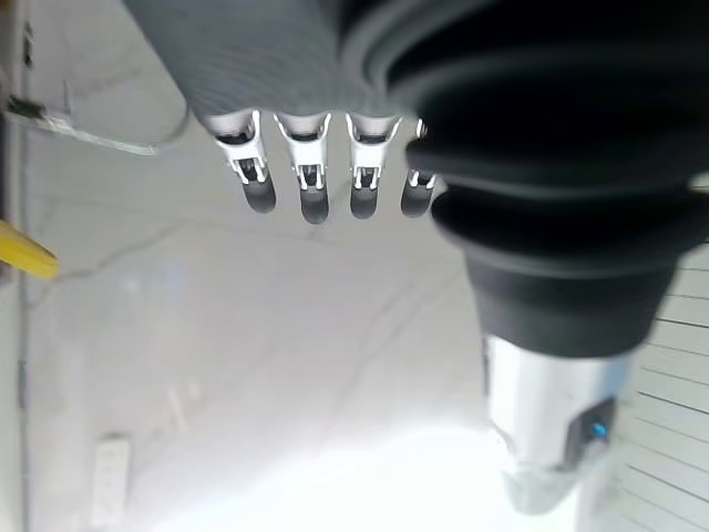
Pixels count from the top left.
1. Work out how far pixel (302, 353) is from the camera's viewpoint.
approx. 40.1 inches
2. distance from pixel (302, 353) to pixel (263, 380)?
approx. 5.2 inches
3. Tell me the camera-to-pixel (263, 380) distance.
approx. 38.1 inches
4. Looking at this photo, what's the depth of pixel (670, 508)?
approx. 46.7 inches
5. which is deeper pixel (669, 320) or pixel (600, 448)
pixel (669, 320)
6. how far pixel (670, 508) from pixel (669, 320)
approx. 26.5 inches
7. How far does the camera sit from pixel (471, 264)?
approx. 2.4 inches
